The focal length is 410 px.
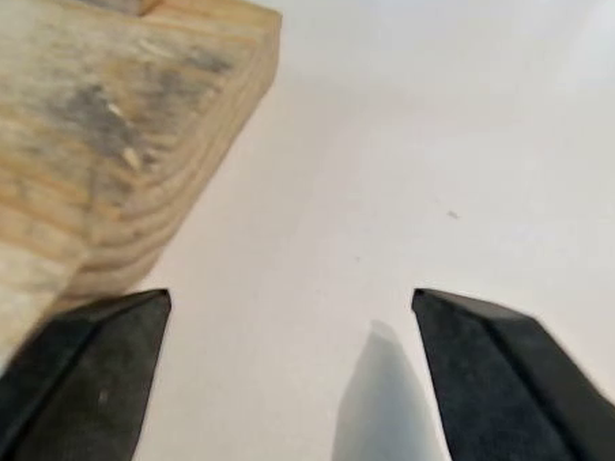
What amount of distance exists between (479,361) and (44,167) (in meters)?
0.100

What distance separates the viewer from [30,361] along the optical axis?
0.186 ft

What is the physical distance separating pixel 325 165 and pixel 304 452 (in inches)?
4.04

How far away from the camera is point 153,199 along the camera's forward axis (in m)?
0.104

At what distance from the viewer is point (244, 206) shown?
0.137 metres

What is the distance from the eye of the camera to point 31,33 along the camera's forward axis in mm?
134

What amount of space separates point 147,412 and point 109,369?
21mm

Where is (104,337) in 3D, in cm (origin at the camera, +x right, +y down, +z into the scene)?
(-3.3, 1.7, 6.4)

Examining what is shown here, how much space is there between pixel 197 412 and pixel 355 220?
3.16 inches

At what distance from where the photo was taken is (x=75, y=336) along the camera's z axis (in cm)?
6.1

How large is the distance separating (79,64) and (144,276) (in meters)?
0.069

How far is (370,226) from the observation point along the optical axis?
0.141 metres

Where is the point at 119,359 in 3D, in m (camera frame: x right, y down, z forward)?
(-0.032, 0.022, 0.067)

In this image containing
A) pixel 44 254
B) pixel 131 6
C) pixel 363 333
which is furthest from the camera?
pixel 131 6

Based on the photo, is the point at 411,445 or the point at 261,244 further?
the point at 261,244

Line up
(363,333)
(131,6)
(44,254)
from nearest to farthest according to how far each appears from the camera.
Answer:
(44,254)
(363,333)
(131,6)

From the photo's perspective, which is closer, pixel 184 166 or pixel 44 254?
pixel 44 254

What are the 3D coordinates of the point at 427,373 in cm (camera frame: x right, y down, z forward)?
(2.6, 3.1, 8.9)

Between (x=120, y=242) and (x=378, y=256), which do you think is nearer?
(x=120, y=242)

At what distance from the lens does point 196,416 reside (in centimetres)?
8.8

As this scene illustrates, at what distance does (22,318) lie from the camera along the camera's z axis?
7.0cm

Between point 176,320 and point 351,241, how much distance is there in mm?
61

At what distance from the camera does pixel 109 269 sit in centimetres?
9.0
